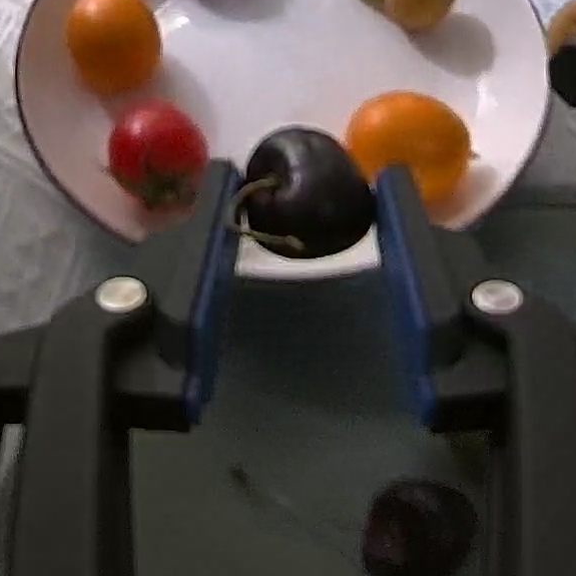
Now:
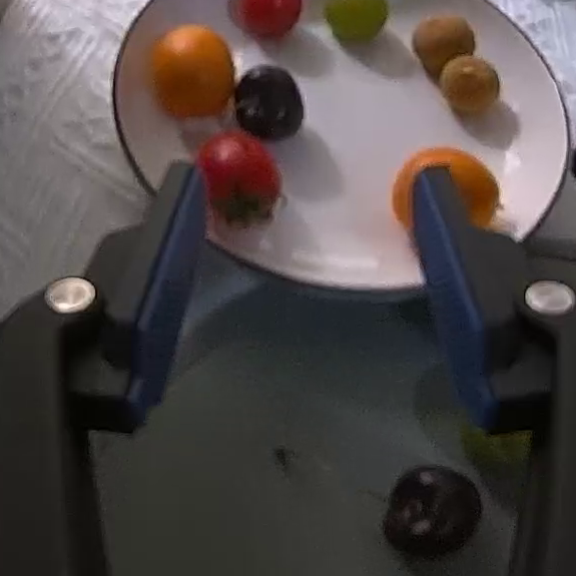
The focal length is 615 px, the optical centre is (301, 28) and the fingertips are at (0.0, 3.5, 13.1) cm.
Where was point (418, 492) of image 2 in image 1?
[396, 513]
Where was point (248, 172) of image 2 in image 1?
[163, 147]
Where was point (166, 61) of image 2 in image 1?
[78, 28]
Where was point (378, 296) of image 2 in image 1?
[328, 278]
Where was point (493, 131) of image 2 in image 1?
[463, 64]
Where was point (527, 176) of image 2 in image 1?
[505, 117]
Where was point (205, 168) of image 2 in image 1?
[117, 147]
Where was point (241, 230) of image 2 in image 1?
[161, 216]
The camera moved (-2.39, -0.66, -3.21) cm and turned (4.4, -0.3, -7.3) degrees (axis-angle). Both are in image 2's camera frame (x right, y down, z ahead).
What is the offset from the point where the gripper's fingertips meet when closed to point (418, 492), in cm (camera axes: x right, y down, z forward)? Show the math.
In image 1: (396, 513)
Lens distortion: large, but it has little effect on this depth
With the camera's turn undone = (396, 513) rotated by (-4.4, 0.3, 7.3) degrees = (336, 604)
Disparity in y = 604 − 492 = 112 px
Pixels from centre = 604 − 28 = 576 px
Depth = (focal length × move down − pixels from centre × move ahead) / disparity = (615 × (-0.66) − 576 × (-3.21)) / 112 = (-405.9 − (-1848.96)) / 112 = 1443.06 / 112 = 12.9 cm
Right of the camera ≈ 3.2 cm
Down from the camera ≈ 12.5 cm
From the fingertips = (right, down, depth) − fingertips = (3.2, 12.5, 12.9) − (0.0, 3.5, 13.1) = (3.2, 9.0, -0.2) cm
Between the fingers? no
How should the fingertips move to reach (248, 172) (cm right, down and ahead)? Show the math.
In image 1: (163, 147)
Lens distortion: small
With the camera's turn undone = (163, 147) rotated by (-4.4, 0.3, 7.3) degrees = (147, 178)
Disparity in x = 147 − 248 = -101 px
Pixels from centre = 147 − 301 = -154 px
Depth = (focal length × move right − pixels from centre × move ahead) / disparity = (615 × (-2.39) − (-154) × (-3.21)) / (-101) = (-1469.85 − 494.34) / (-101) = -1964.19 / (-101) = 19.4 cm
Right of the camera = (x − centre x) × depth / focal length = (248 − 301) × 19.4 / 615 = -1.7 cm
Down from the camera = (y − centre y) × depth / focal length = (172 − 28) × 19.4 / 615 = 4.5 cm
From the fingertips = (right, down, depth) − fingertips = (-1.7, 4.5, 19.4) − (0.0, 3.5, 13.1) = (-1.7, 1.0, 6.3) cm
Between the fingers? no
